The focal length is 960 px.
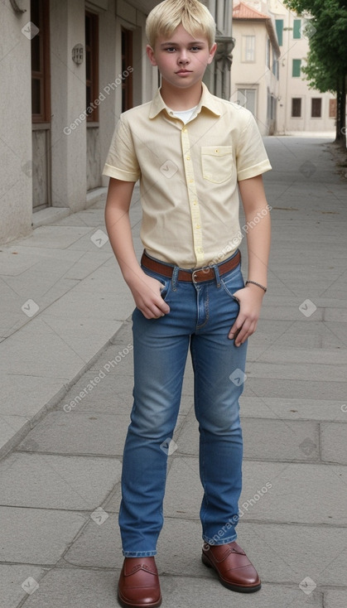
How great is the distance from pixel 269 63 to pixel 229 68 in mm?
37747

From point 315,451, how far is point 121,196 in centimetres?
178

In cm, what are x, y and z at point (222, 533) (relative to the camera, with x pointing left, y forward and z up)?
(-15, 288, -69)

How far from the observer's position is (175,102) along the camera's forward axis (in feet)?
8.70

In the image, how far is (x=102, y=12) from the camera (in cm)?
1477

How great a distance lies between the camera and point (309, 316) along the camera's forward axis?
22.3 feet

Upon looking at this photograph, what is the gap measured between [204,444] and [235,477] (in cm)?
14

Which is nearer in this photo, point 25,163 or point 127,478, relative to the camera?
point 127,478

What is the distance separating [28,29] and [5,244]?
2.34 m

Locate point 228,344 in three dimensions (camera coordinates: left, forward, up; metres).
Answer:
(-0.16, 2.73, -0.11)

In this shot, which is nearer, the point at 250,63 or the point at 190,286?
the point at 190,286

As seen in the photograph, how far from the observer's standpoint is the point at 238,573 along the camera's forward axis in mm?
2826

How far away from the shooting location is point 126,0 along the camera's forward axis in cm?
1603

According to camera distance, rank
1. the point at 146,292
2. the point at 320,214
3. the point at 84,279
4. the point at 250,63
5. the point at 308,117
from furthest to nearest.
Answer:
the point at 308,117 → the point at 250,63 → the point at 320,214 → the point at 84,279 → the point at 146,292

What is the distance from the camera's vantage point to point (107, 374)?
5254 millimetres

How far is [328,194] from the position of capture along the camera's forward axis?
16.0 meters

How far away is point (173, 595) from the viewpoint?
2781 mm

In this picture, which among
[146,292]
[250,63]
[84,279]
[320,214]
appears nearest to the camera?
[146,292]

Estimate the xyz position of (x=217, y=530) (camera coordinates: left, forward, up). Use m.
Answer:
(-0.13, 2.89, -0.68)

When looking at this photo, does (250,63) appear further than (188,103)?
Yes

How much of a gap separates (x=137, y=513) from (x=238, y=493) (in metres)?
0.33

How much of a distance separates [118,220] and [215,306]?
1.22ft

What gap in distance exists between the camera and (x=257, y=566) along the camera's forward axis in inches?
117
